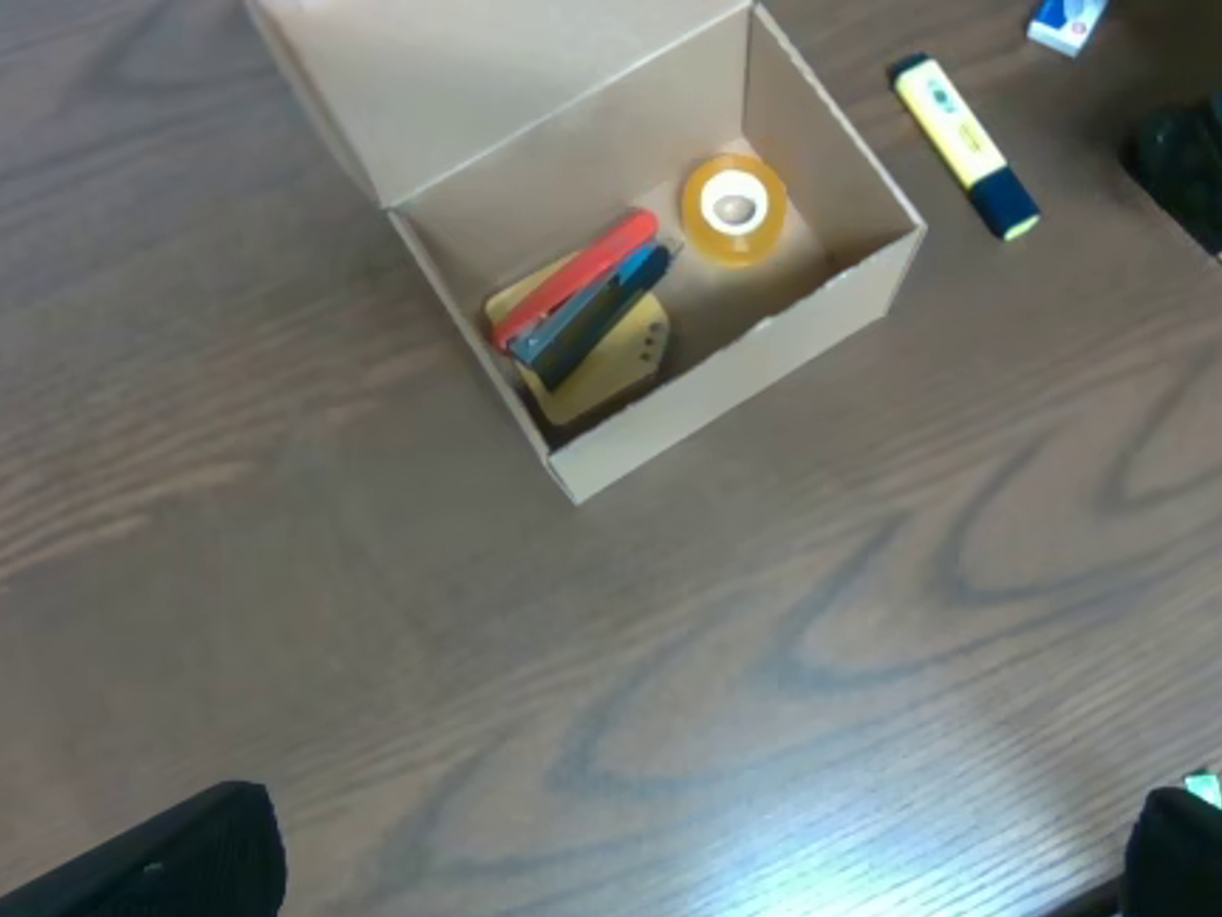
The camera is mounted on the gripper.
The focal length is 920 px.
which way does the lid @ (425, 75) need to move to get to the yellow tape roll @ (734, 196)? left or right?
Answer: right
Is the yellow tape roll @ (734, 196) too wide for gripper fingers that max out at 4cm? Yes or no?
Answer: yes
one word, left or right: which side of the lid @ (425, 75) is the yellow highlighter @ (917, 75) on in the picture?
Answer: right
